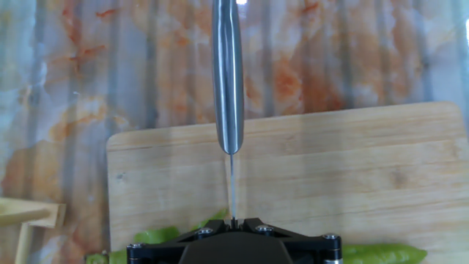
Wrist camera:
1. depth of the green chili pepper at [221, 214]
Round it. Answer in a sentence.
The picture puts the green chili pepper at [221, 214] at a depth of 30 cm.
